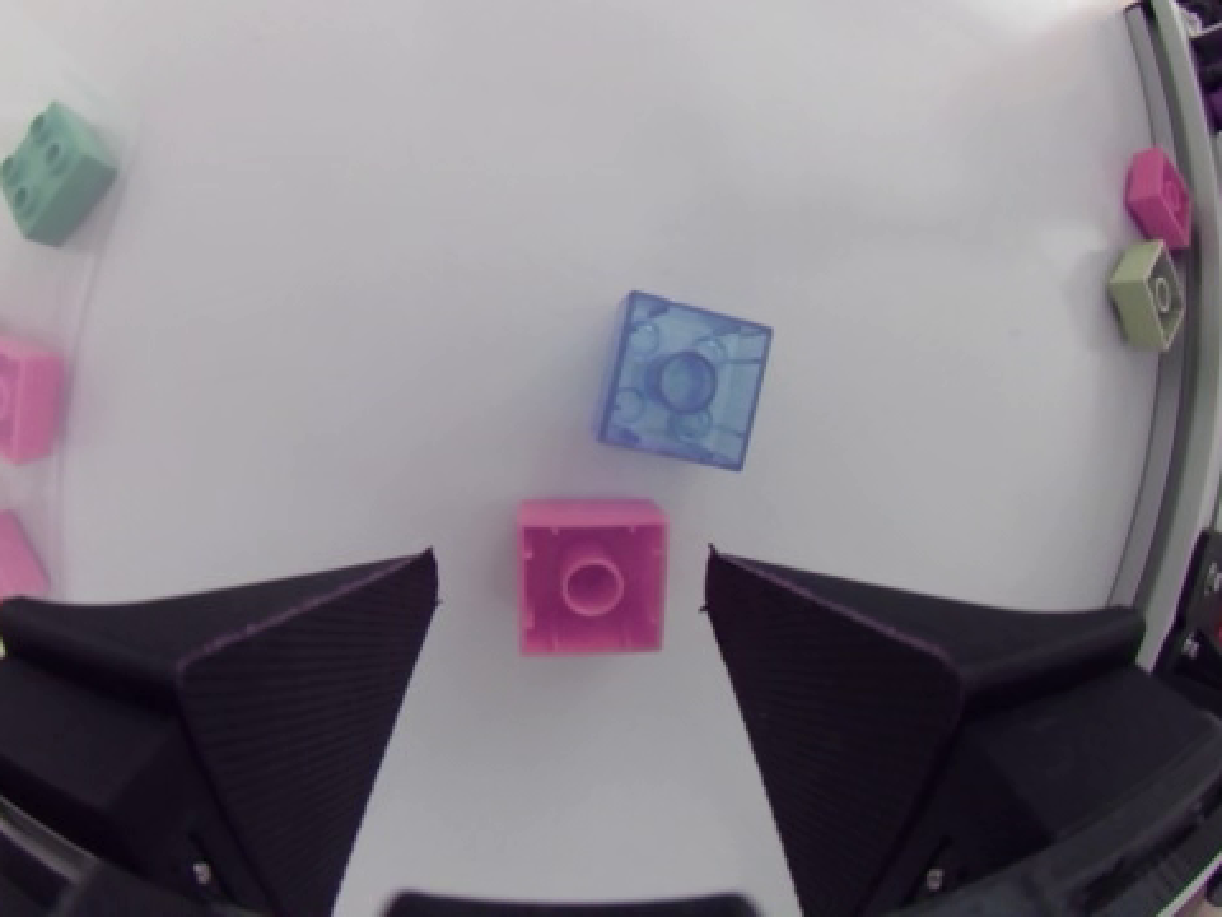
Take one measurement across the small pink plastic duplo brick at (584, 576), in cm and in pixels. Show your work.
Physical span ~ 2.9 cm
Opposite edges: (518, 576), (663, 576)
Span in the image = 663 - 518 = 145 px
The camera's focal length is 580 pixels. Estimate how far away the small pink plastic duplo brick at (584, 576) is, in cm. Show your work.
Distance from the camera = focal length * physical span / span in the image = 580 * 2.9 / 145 = 11.6 cm
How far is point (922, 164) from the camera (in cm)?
13.7
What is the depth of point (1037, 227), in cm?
14.1
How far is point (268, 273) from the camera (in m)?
0.129
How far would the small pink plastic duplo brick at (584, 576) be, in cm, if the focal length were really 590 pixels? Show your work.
Distance from the camera = focal length * physical span / span in the image = 590 * 2.9 / 145 = 11.8 cm
